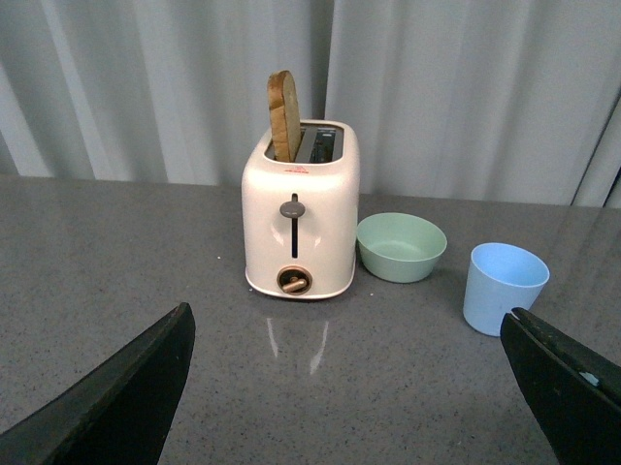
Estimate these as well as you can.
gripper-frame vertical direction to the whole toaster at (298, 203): down
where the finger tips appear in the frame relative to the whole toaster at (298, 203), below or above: below
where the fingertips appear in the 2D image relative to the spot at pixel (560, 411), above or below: above
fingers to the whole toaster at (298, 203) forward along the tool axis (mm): 264
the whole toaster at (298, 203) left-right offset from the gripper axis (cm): left: 2.0
